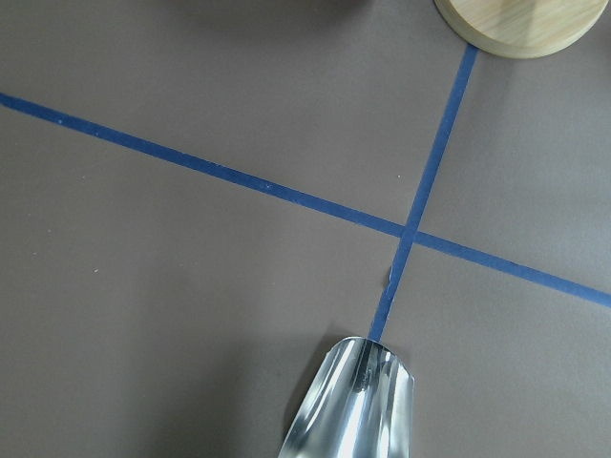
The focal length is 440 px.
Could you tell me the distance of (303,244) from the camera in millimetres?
349

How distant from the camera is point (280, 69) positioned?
1.139 ft

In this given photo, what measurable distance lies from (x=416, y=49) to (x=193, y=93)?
18.0cm

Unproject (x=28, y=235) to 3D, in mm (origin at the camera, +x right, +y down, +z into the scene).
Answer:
(-218, 6, 344)

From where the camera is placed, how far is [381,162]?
13.76 inches

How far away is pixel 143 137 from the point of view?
345 millimetres

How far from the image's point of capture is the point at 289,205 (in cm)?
34.8

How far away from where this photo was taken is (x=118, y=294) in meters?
0.346

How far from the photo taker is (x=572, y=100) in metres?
0.353

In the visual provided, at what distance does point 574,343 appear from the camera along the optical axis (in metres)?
0.354

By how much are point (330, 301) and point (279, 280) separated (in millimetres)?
44

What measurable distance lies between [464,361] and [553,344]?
7.3 centimetres

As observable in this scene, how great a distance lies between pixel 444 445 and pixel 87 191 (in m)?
0.347

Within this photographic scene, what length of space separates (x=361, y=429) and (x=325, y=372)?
0.161 feet

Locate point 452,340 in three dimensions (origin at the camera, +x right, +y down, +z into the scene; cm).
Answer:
(11.7, 9.0, 35.2)

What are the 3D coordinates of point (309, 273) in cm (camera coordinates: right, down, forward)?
(0.2, 3.6, 34.9)

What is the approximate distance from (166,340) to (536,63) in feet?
1.203

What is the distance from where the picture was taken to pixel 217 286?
0.348 m
